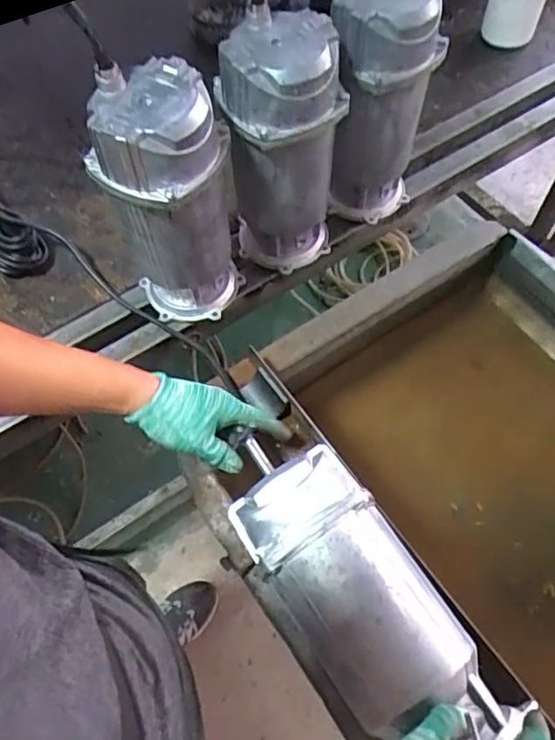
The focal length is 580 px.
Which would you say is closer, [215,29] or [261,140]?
[261,140]

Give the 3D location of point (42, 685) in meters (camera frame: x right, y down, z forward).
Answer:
(-0.126, 0.170, 0.312)

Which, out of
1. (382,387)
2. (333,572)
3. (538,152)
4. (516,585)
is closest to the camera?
(333,572)

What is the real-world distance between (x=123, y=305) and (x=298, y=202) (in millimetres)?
291

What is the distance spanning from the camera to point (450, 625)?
507 millimetres

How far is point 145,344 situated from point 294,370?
0.672 feet

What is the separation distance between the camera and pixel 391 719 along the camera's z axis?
0.47 m

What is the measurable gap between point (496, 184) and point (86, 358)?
1868 mm

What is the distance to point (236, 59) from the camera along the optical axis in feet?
1.91

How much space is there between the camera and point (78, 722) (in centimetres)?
32.0

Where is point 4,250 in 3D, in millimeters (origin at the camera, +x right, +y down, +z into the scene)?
(-388, -171, 826)

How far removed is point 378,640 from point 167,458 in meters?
1.13

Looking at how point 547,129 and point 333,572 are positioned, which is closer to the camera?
point 333,572

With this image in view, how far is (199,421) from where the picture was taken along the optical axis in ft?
1.94

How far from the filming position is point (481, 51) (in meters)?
1.12

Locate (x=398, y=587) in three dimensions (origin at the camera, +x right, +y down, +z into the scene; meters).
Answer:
(0.105, 0.190, 0.506)

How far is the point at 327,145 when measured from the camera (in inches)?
27.49

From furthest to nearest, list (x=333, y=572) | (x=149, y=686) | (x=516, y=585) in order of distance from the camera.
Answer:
(x=516, y=585), (x=333, y=572), (x=149, y=686)

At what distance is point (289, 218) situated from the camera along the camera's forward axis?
0.72 meters

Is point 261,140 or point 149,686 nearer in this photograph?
point 149,686

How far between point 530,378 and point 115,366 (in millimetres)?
666

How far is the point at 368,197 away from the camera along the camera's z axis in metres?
0.87

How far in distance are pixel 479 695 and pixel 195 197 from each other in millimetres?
517
